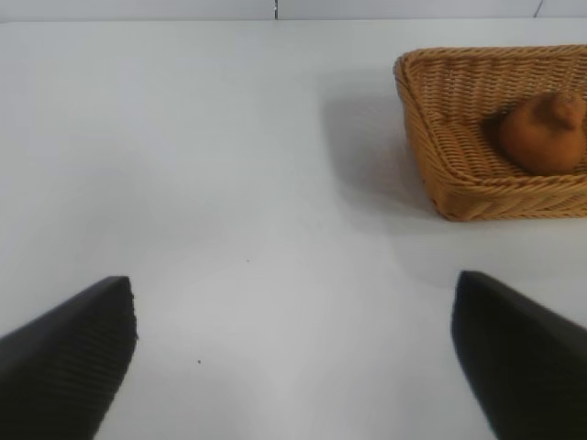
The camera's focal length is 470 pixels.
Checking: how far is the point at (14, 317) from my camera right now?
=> 38.2 centimeters, roughly.
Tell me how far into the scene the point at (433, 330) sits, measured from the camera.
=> 39.4 centimeters from the camera.
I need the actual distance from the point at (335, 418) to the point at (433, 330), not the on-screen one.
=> Just about 11.0 centimeters.
